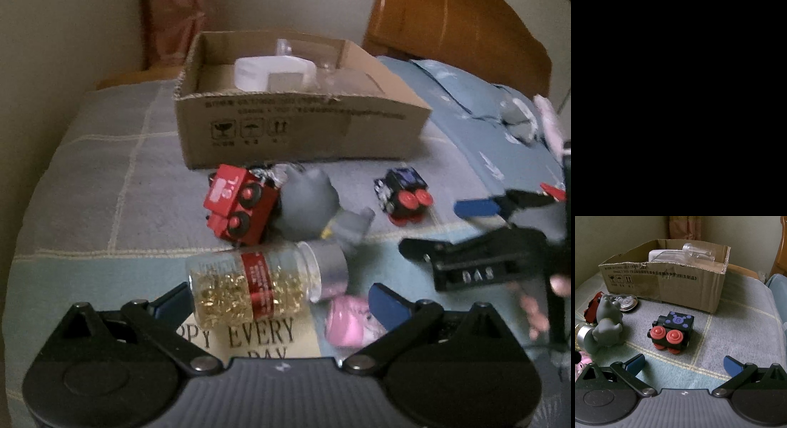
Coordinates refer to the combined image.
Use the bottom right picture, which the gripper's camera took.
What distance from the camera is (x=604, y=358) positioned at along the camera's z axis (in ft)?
0.475

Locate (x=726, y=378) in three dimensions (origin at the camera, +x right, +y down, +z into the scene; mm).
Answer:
(56, 68, 129)

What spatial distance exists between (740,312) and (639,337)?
0.179 metres

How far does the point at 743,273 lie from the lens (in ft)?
1.059

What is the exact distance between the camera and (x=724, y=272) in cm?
14.4

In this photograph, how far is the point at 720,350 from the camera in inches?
6.11

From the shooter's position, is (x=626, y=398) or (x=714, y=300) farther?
(x=714, y=300)

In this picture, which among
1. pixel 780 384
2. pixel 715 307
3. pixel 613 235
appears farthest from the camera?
pixel 613 235

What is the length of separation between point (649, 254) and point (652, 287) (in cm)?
11.5

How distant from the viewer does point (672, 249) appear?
35.7cm

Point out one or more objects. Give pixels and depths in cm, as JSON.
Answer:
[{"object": "cardboard box", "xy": [688, 288], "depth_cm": 17.3}]

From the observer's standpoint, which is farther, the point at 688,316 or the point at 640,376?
the point at 688,316

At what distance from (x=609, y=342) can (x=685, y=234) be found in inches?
34.40

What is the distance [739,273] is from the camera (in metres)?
0.322

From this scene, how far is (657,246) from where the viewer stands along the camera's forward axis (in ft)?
1.180

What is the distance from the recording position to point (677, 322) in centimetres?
15.1

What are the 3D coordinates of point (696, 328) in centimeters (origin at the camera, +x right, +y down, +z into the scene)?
(2.4, 1.0, 18.1)

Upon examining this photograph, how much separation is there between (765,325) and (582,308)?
0.401 metres
